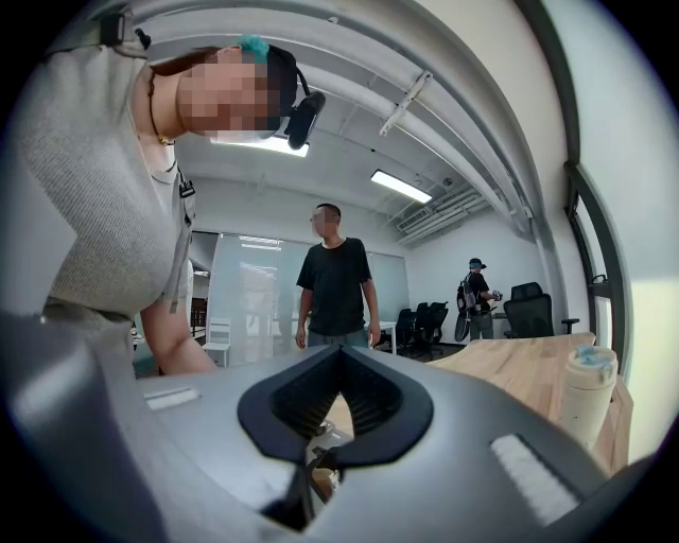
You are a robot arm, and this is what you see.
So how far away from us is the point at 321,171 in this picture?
around 2.726 m
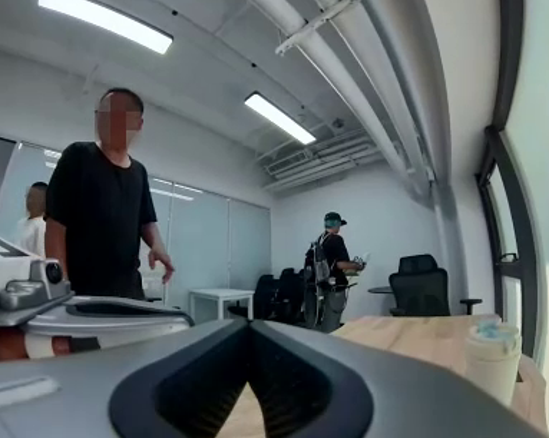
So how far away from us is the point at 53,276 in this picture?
around 0.121 m
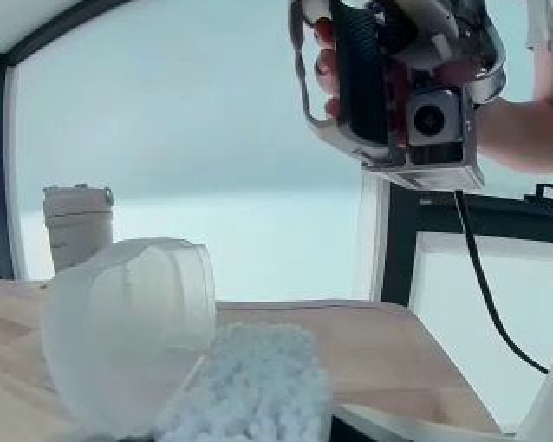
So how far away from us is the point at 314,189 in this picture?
around 0.760 m
